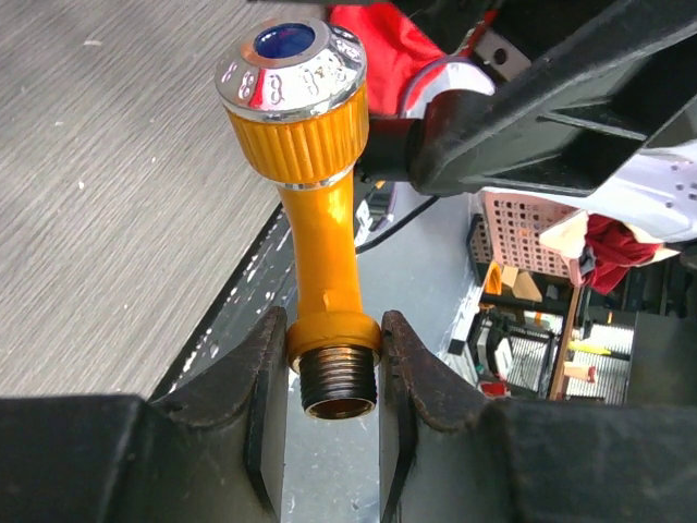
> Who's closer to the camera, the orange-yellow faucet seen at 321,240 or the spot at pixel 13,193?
The orange-yellow faucet seen at 321,240.
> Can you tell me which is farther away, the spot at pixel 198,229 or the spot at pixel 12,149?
The spot at pixel 198,229.
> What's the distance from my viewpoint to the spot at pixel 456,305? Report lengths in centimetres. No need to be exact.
About 85 centimeters.
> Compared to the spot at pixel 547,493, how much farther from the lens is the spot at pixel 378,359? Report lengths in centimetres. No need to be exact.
About 7 centimeters.
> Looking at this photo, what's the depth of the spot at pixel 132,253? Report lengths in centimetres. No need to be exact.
About 29 centimeters.
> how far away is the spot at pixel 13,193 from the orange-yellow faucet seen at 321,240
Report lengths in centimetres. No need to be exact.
About 18 centimeters.
